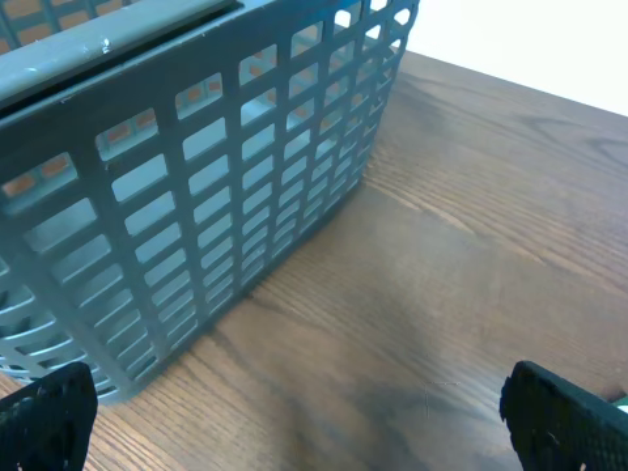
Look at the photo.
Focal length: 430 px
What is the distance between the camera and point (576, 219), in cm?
approx. 46.7 cm
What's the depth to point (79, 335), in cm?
approx. 20.4 cm
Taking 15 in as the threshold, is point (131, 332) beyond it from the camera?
no
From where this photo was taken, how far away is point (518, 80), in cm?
approx. 65.5 cm
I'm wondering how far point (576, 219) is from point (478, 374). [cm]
approx. 23.2 cm
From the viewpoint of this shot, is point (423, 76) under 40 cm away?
no
